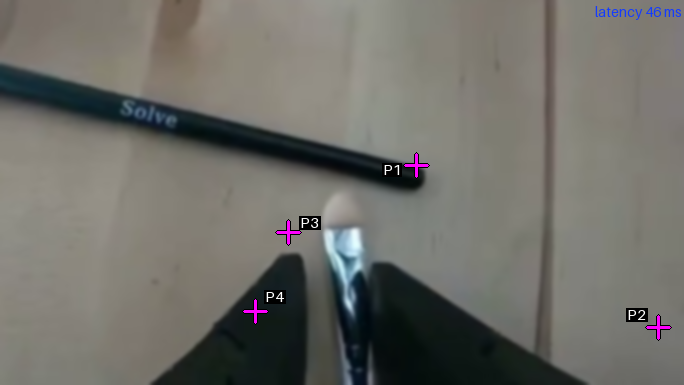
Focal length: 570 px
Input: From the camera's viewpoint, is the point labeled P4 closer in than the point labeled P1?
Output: Yes
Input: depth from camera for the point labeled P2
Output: 11.7 cm
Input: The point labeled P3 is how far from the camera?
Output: 11.3 cm
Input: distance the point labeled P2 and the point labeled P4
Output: 8.3 cm
